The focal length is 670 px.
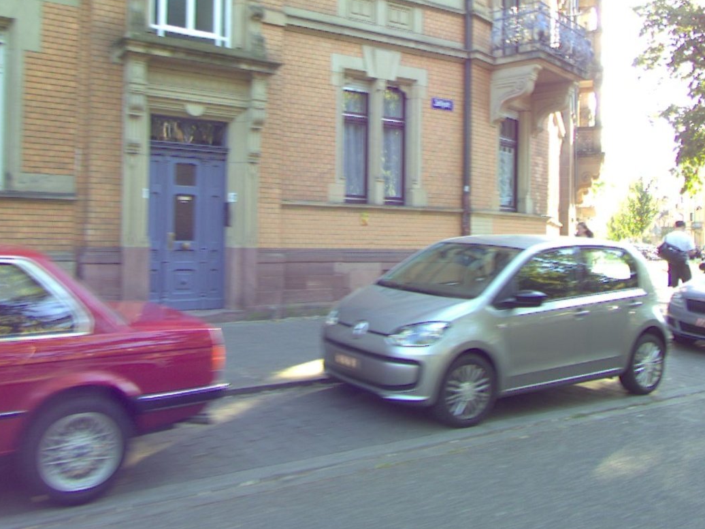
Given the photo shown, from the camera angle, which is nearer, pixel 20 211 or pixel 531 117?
pixel 20 211

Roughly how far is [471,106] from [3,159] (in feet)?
27.7

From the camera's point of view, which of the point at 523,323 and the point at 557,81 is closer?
the point at 523,323

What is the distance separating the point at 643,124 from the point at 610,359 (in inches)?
741

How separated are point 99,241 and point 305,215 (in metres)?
3.46

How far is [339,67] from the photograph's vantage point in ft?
37.0

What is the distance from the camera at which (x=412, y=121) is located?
12262mm

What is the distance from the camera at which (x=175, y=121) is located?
1077 centimetres

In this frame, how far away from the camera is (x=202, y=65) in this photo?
372 inches

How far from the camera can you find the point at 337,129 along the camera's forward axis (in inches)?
446

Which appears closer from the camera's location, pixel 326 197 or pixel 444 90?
pixel 326 197

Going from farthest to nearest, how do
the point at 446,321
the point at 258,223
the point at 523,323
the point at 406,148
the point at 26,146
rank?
1. the point at 406,148
2. the point at 258,223
3. the point at 26,146
4. the point at 523,323
5. the point at 446,321

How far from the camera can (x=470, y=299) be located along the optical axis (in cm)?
568

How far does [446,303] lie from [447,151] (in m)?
7.67

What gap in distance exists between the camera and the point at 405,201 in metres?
12.3

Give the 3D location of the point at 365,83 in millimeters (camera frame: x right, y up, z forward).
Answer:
(228, 3066, 11750)

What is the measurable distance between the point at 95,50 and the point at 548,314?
658 centimetres

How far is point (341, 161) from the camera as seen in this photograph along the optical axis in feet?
38.5

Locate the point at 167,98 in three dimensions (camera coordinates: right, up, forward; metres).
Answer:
(-2.64, 2.27, 9.20)

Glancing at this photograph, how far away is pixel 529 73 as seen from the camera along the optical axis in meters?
13.0

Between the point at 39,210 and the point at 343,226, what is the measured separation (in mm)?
5004

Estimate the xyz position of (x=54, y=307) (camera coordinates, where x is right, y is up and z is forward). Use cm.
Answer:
(-193, -27, 416)

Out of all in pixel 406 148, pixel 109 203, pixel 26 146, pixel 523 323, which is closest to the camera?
pixel 523 323
